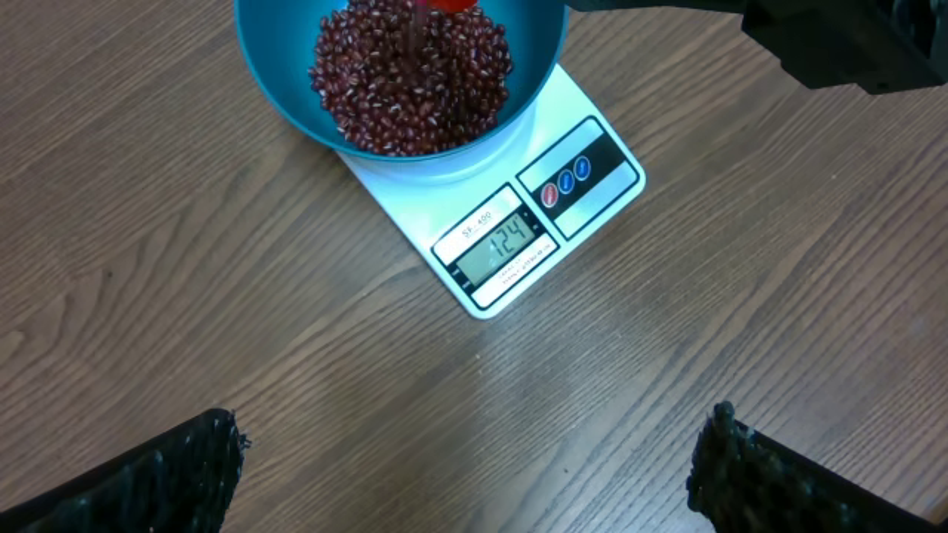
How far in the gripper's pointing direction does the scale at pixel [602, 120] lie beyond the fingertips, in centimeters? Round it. About 26 cm, forward only.
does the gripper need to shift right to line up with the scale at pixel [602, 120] Yes.
